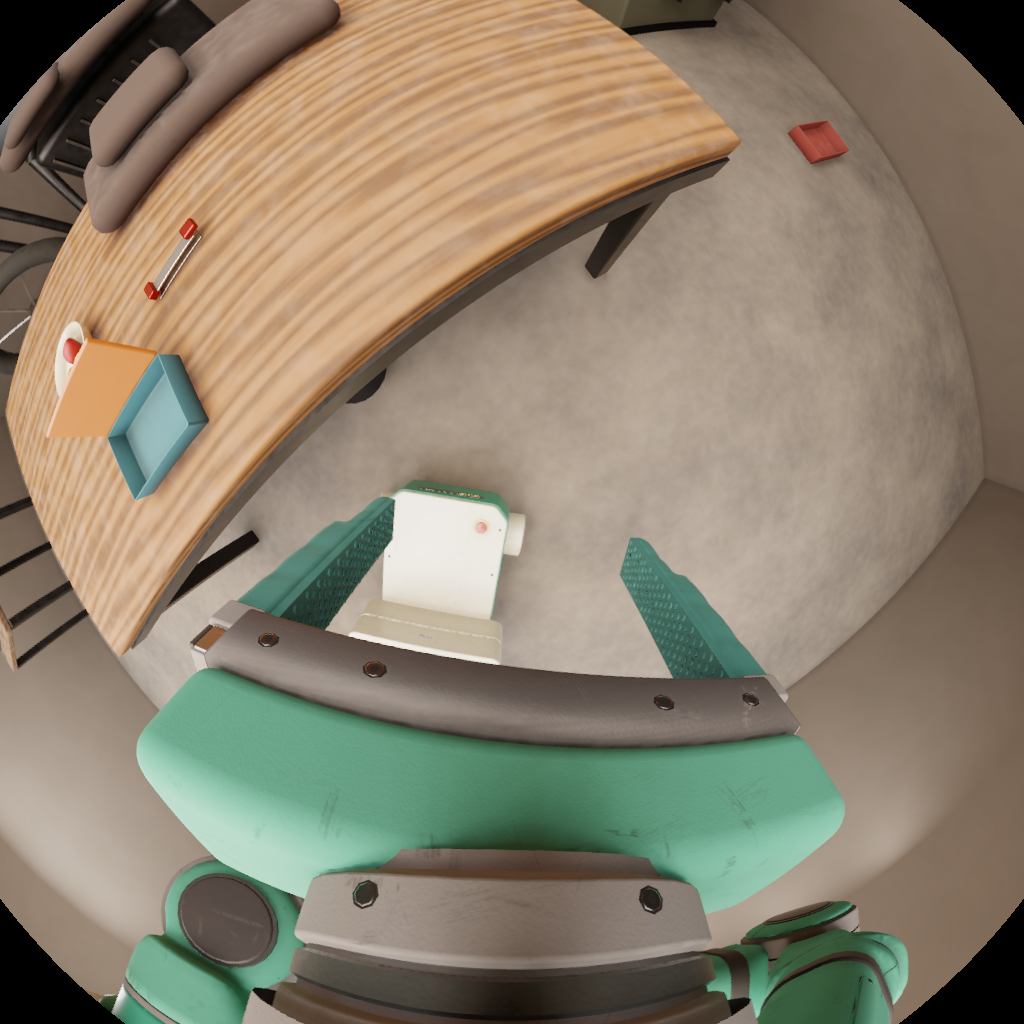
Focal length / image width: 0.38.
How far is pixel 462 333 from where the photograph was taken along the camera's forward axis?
44.71 inches

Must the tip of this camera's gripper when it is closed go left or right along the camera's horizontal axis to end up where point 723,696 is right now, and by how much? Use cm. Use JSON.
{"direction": "right", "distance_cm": 4.8}

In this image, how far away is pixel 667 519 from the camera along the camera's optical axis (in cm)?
131.3

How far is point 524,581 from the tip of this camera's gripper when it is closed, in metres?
1.20

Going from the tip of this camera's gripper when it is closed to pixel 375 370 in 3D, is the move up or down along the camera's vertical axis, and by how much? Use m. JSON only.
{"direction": "up", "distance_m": 0.229}

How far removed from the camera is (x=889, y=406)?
114.4cm

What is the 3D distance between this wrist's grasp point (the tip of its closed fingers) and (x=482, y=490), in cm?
103.5

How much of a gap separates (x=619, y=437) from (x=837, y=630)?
1.67 m

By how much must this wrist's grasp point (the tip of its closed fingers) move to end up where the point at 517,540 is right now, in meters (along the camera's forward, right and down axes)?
(0.991, 0.017, 0.074)

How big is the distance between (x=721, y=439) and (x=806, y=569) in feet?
2.60

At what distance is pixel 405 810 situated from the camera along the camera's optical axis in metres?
0.04

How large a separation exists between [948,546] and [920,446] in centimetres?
78.5

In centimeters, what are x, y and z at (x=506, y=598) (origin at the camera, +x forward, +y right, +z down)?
(140.7, -2.0, 32.0)

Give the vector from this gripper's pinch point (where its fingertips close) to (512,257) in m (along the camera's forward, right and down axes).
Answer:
(0.241, 0.001, -0.361)

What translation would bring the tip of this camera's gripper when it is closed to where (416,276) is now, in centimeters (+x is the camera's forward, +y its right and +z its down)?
(19.7, -11.7, -30.4)

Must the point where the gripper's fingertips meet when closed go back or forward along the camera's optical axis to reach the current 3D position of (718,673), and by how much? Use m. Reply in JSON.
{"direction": "back", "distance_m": 0.107}

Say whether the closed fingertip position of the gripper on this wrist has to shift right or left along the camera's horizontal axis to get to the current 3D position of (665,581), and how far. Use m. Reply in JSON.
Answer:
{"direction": "right", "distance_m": 0.067}

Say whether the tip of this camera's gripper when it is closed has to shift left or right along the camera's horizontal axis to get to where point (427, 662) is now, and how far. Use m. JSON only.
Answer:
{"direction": "left", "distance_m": 0.016}

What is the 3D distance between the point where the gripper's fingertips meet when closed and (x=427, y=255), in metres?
0.39

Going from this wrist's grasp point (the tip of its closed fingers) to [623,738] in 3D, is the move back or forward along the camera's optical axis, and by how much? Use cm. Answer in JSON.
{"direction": "back", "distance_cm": 14.9}
